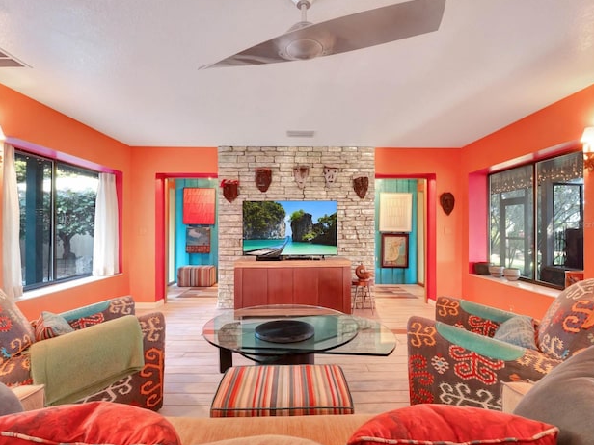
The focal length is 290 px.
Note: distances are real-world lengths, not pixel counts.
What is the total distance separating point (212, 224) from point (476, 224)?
5127mm

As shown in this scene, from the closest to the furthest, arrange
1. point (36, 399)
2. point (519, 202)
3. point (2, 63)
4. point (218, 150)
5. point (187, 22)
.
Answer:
point (36, 399), point (187, 22), point (2, 63), point (519, 202), point (218, 150)

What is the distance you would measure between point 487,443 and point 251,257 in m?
4.09

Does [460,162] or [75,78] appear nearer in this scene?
[75,78]

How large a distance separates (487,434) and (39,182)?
15.2 feet

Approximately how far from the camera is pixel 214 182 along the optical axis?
6477mm

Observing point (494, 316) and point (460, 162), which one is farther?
point (460, 162)

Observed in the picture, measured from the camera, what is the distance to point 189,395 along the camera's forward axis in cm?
219

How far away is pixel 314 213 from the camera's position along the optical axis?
4.57 meters

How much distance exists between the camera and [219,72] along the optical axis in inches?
93.9

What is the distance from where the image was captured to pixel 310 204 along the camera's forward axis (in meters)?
4.57

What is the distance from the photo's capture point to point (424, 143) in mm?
4416

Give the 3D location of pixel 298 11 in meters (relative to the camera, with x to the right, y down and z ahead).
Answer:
(0.01, -1.27, 1.73)

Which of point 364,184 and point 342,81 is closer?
point 342,81

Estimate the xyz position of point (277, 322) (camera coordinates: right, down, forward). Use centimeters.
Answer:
(-16, 81, 234)

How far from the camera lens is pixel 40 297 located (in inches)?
120

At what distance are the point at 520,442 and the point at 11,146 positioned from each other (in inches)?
166

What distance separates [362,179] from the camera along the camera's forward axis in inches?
181

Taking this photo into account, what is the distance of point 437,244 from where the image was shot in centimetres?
466

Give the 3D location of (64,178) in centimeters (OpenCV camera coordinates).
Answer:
(-308, -58, 384)

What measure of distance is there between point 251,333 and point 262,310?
2.26 ft

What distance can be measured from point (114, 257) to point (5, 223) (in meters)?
1.69

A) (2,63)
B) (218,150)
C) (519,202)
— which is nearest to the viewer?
(2,63)
